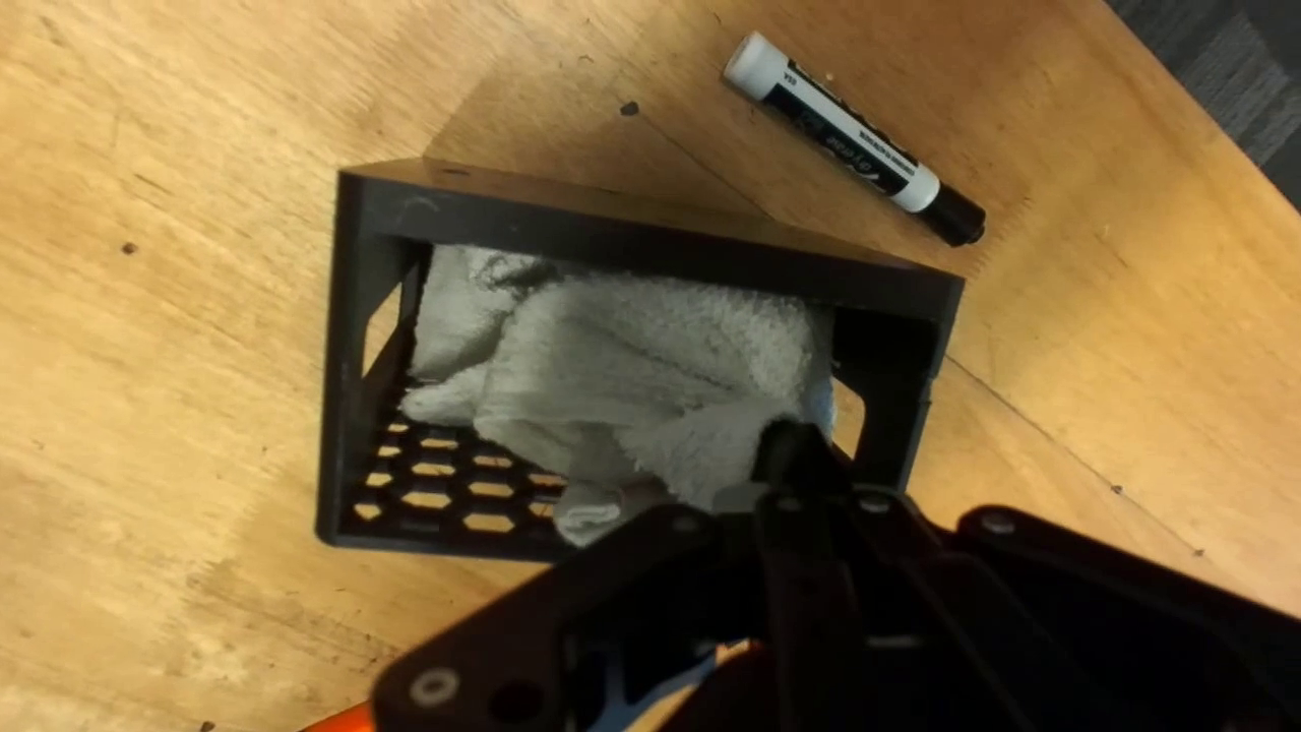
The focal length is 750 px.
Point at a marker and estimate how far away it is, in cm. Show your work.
Location: (855, 138)
Opposite edges: (735, 52), (981, 236)
Size in pixels = √((981 - 735)² + (236 - 52)²) = 307 px
Real size ≈ 11.9 cm
Distance = focal length · real size / size in pixels = 750 · 11.9 / 307 = 29.1 cm
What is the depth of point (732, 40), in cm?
27.1
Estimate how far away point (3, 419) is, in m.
0.264
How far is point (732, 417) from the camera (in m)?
0.169
